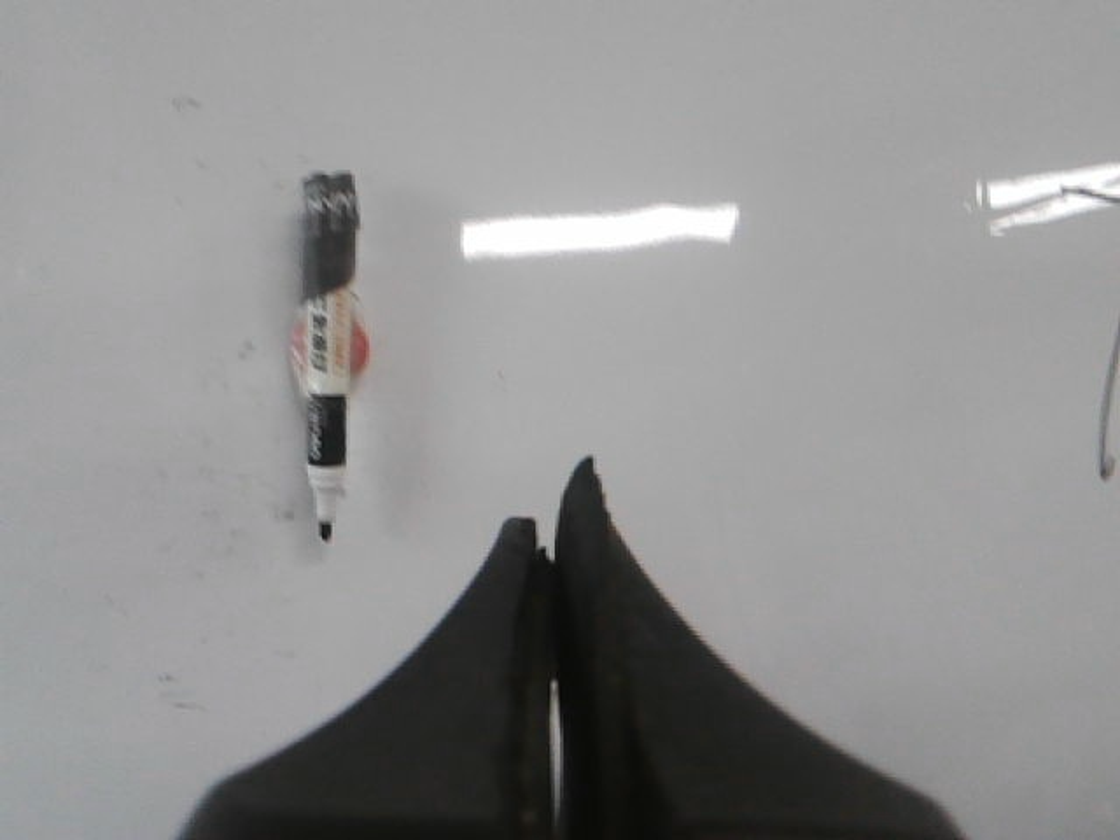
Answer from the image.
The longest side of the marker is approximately 140 mm.
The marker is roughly 16 mm across.
